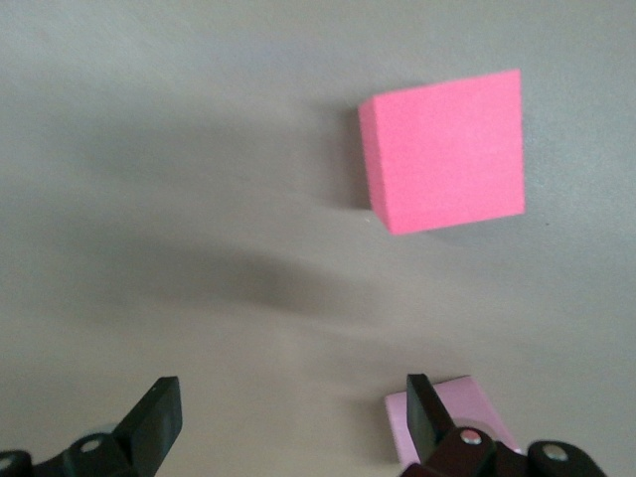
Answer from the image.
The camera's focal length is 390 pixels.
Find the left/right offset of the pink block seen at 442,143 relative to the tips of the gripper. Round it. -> 6 cm right
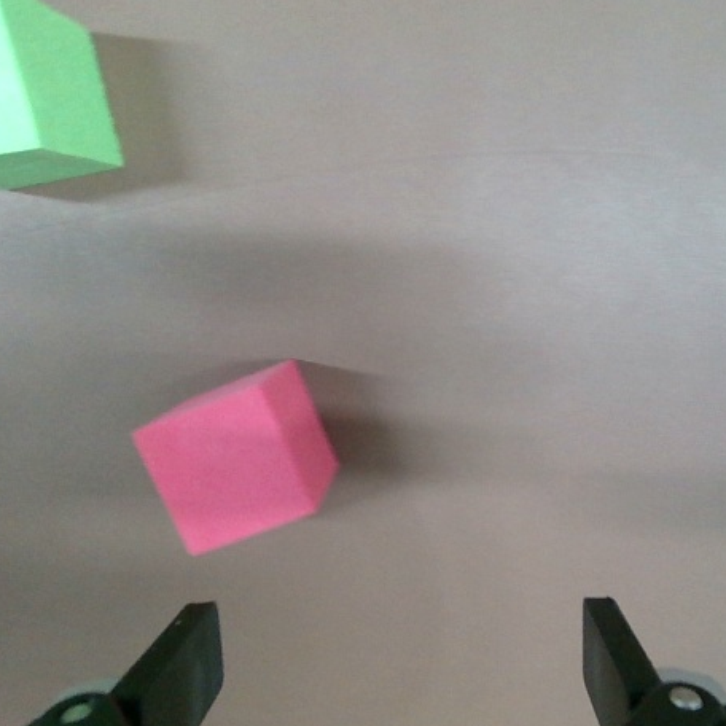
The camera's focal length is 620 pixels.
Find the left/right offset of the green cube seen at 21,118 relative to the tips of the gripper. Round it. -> 15 cm left
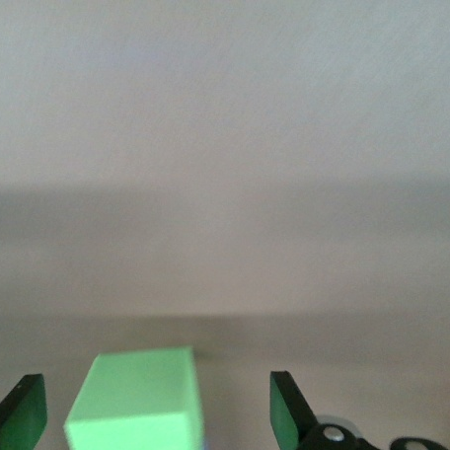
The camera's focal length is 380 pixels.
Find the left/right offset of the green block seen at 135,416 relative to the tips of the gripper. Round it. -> 1 cm left
